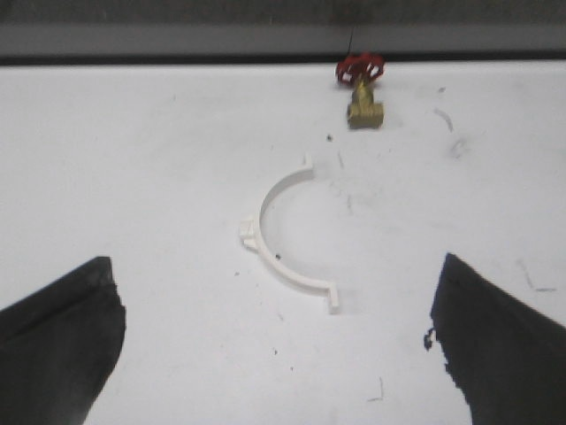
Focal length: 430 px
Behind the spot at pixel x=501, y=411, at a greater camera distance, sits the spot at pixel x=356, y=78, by 38.1 centimeters.
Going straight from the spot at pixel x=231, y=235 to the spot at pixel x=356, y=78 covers 21.4 centimeters.
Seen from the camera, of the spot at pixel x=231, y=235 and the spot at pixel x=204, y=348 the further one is the spot at pixel x=231, y=235.
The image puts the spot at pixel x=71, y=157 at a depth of 42.1 centimeters.
